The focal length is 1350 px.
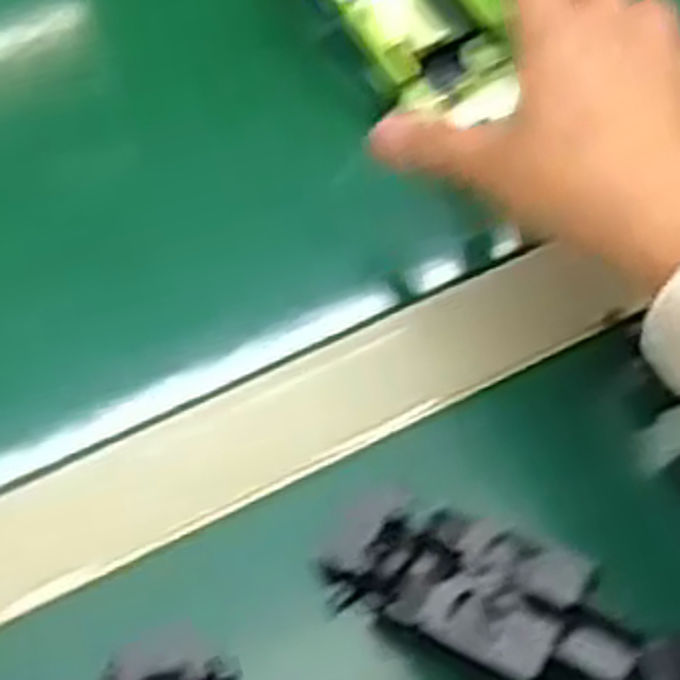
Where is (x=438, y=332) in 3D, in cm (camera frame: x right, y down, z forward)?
(3.4, -0.2, 47.8)

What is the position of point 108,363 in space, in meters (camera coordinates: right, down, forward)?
(-0.144, 0.015, 0.840)

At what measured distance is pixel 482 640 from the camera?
1.288 ft

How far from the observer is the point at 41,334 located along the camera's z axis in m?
0.826

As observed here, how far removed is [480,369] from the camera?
0.477 m

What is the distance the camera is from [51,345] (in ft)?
2.715

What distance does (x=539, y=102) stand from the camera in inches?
16.81

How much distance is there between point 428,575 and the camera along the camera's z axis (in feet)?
1.354

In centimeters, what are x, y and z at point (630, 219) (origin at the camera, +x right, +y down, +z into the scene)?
(8.3, -3.4, 39.1)

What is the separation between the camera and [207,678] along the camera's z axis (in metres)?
0.398

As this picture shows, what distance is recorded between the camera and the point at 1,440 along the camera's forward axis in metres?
0.811

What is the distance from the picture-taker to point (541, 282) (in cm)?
46.9
